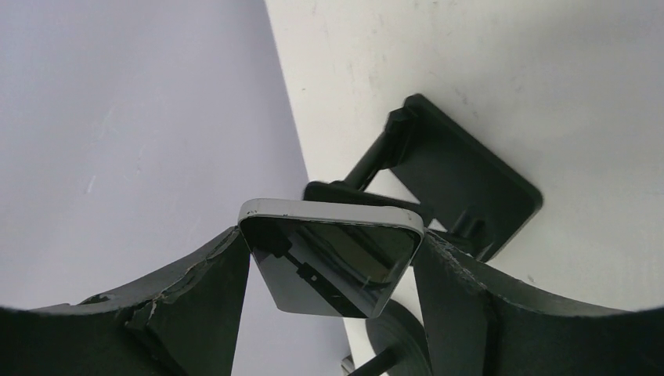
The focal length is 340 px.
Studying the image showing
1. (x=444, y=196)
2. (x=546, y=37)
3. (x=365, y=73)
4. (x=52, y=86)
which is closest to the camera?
(x=546, y=37)

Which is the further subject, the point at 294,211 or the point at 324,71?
the point at 324,71

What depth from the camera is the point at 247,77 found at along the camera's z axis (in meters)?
0.434

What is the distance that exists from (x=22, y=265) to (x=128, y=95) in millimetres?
202

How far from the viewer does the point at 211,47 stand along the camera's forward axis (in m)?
0.407

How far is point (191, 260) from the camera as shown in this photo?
0.100 meters

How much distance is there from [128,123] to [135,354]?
0.380 meters

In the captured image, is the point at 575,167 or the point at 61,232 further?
the point at 61,232

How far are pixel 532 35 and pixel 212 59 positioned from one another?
35.7 centimetres

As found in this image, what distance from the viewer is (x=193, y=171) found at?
16.37 inches

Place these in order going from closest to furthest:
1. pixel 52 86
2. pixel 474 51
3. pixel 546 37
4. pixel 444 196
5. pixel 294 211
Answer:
pixel 294 211
pixel 546 37
pixel 474 51
pixel 444 196
pixel 52 86

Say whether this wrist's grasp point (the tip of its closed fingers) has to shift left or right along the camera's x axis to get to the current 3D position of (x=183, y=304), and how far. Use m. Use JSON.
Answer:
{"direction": "left", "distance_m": 0.035}

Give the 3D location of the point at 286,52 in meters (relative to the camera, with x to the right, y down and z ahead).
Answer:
(-0.058, -0.160, 0.391)

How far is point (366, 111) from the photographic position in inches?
11.86

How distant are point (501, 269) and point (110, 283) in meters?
0.404

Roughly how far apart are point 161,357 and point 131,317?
17 mm

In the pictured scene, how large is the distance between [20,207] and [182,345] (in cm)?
37.1

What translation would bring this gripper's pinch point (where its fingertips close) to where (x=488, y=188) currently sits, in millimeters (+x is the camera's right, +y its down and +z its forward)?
(95, -20, 58)

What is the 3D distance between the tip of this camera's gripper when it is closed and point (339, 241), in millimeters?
12

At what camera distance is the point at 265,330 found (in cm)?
50.3

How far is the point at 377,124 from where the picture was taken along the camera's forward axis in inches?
11.60

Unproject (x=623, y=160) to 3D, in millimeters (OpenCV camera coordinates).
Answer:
(128, -14, 150)

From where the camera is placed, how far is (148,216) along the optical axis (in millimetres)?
395

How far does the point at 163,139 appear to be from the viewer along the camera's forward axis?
15.48 inches

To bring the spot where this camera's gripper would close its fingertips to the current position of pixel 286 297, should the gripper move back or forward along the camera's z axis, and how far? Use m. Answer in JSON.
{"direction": "forward", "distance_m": 0.024}

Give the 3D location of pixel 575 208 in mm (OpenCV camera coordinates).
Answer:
(125, 9, 175)
